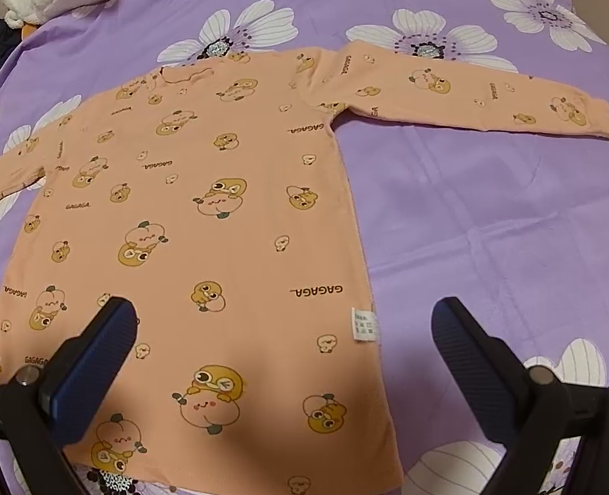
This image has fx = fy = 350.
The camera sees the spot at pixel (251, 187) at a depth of 29.7 centimetres.
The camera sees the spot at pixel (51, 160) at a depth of 35.5 centimetres.
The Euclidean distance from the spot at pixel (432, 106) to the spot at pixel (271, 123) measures 16.8 centimetres.
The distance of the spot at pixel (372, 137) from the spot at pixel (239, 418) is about 26.0 centimetres.
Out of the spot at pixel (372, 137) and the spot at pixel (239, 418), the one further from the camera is the spot at pixel (372, 137).
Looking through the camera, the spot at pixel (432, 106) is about 32.2 centimetres away.
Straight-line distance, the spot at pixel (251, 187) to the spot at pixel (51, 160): 28.8 centimetres.
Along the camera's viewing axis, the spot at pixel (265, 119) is 33.9 centimetres out.
